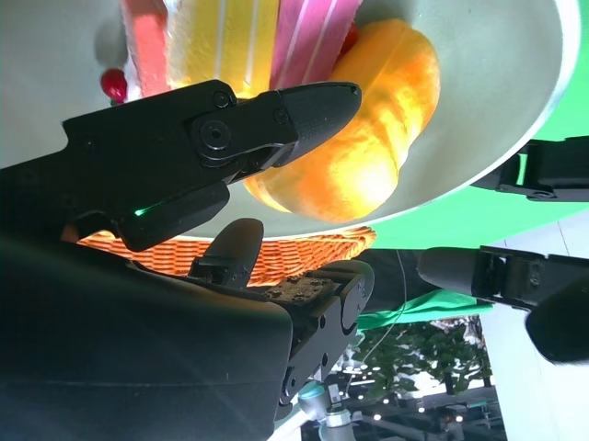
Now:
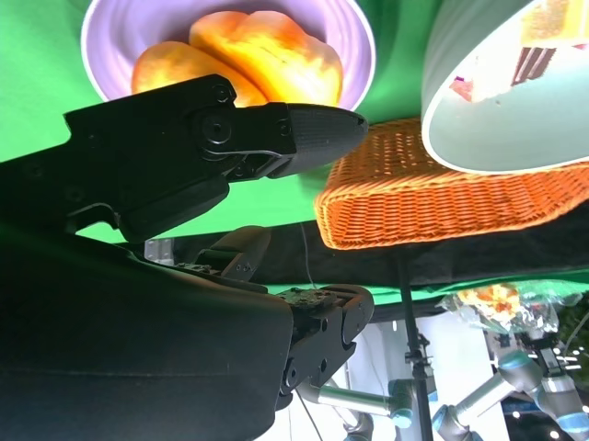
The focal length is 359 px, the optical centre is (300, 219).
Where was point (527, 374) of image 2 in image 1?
[321, 404]
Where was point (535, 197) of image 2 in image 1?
[302, 255]
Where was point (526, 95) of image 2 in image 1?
hidden
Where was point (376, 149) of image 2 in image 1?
hidden
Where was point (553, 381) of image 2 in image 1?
[334, 416]
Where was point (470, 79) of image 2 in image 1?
hidden
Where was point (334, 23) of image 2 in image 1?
out of view
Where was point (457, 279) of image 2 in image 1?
hidden
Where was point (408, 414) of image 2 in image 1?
out of view
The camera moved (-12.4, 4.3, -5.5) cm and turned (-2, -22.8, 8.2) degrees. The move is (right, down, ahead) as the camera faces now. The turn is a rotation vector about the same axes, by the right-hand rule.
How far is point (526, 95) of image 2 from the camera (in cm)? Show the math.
Match in image 1: hidden, so can't triangulate
Depth by eye ~ 27.9 cm
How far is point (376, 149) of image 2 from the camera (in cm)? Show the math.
Match in image 1: hidden, so can't triangulate
Depth by eye ~ 33.5 cm
